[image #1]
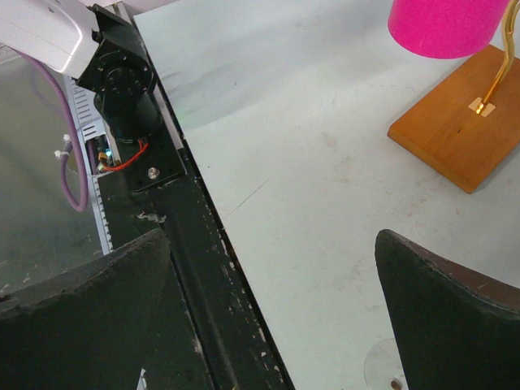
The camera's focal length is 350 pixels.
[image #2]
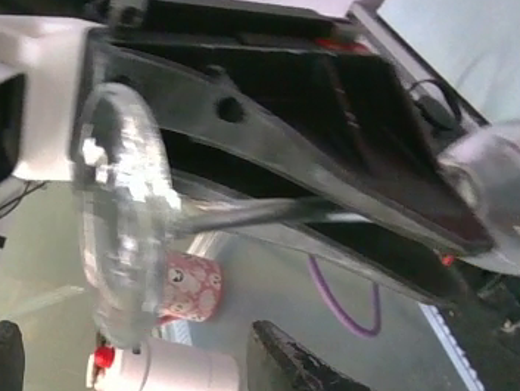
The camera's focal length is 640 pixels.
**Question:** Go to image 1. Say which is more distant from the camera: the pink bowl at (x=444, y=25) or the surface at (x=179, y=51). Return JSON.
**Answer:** {"answer": "surface at (x=179, y=51)"}

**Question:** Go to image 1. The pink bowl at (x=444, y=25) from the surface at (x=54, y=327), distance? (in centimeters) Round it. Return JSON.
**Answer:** {"answer_cm": 28}

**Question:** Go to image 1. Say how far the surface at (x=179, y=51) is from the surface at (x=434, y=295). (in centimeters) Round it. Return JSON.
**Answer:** {"answer_cm": 56}

